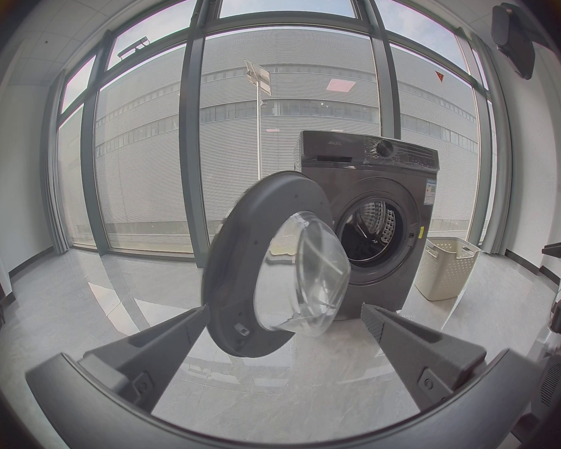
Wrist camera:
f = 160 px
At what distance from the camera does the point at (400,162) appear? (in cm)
47.5
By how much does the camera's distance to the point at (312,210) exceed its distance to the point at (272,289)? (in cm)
11.6
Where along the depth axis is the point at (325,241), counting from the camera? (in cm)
35.2
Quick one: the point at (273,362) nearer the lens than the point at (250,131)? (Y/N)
Y
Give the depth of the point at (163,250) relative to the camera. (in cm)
135.9
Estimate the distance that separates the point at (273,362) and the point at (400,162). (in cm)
89.6
